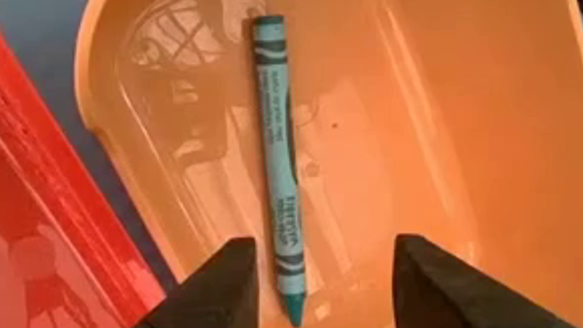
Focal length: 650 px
Say which is more distant from the camera: the surface at 81,107 or the surface at 296,320.
The surface at 296,320, by depth.

Depth comparison between the surface at 326,151 and the surface at 191,324: which is farther?
Probably the surface at 326,151.

Say the depth of the surface at 318,11. No need to be exact.
Maybe 183 mm.

Tell me the distance from the viewpoint to the surface at 278,226. No need to be exact.
It's roughly 185 mm from the lens.

How far into the scene is the surface at 437,31, counting from the camera? No need to be exact.
Maybe 184 mm.

